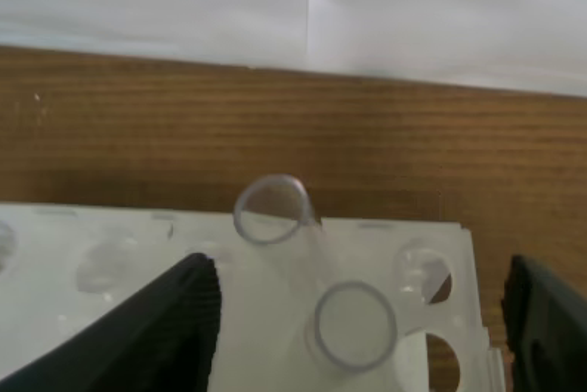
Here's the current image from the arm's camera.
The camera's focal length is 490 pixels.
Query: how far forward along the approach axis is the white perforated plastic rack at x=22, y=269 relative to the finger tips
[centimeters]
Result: 1.9
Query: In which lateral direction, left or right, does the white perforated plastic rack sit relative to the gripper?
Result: left
